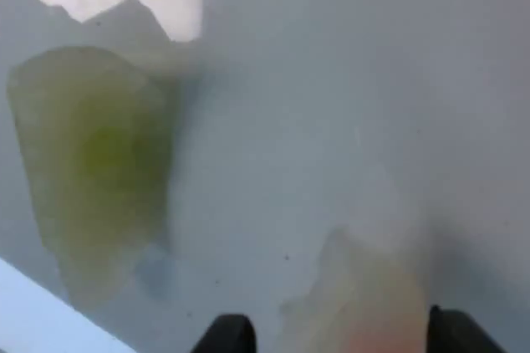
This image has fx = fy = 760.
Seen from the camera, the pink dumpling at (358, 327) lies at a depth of 17.6 centimetres.
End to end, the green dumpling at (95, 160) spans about 5.5 centimetres.
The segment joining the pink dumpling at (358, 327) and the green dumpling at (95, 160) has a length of 7.3 centimetres.
